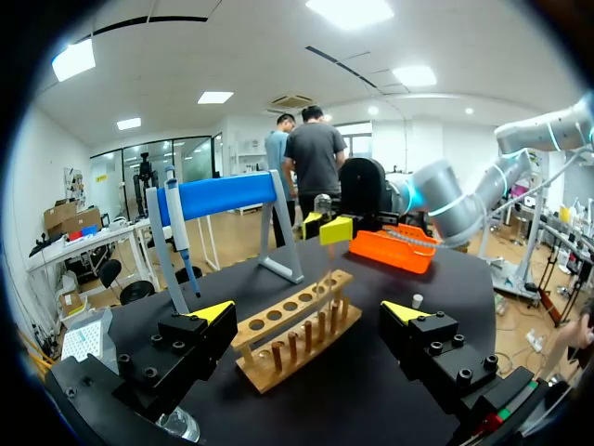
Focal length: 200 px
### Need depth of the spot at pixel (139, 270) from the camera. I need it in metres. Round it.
About 1.27m.

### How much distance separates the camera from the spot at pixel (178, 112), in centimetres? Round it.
About 304cm.

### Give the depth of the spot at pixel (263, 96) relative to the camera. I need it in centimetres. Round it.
About 319cm.

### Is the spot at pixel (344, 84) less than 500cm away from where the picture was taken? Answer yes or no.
Yes.

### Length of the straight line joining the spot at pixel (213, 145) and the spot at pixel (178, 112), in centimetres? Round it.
About 207cm.

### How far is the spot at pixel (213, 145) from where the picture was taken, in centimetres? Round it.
About 511cm.

